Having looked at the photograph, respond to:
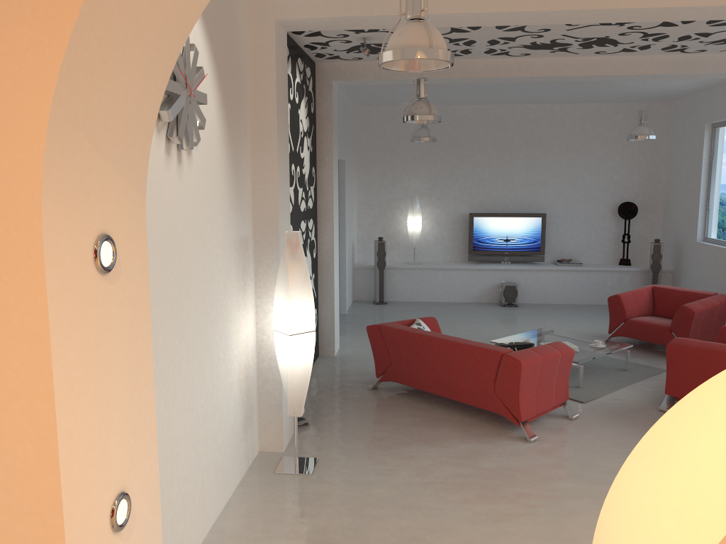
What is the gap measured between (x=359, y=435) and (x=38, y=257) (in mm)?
4289

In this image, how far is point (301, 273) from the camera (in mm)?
4487

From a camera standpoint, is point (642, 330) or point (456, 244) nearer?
point (642, 330)

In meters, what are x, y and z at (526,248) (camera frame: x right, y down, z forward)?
(2.95, -0.42, 11.34)

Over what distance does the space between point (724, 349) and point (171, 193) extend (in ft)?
15.8

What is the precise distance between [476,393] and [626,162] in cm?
741

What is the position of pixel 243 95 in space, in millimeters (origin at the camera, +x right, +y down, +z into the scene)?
(-851, -1260, 4479)

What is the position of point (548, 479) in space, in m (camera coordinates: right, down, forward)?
(1.34, 1.50, 4.54)

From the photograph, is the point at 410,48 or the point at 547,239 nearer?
the point at 410,48

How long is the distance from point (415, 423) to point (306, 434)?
0.97 meters

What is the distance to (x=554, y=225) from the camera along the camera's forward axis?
11.5 meters

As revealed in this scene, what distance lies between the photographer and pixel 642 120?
8658mm

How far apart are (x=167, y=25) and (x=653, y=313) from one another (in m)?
8.15

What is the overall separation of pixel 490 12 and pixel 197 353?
3.03 meters

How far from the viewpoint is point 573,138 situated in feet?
36.8

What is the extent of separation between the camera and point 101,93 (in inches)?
57.6

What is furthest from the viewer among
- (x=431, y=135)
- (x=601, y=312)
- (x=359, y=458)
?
(x=601, y=312)

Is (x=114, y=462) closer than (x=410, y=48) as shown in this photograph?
Yes

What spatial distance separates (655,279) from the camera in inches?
414

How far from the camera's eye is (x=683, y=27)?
5.64 metres

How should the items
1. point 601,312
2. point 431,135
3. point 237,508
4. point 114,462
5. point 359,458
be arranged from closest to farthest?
point 114,462 < point 237,508 < point 359,458 < point 431,135 < point 601,312

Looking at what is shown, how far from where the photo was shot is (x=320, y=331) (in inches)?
304

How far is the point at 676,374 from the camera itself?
5841 millimetres
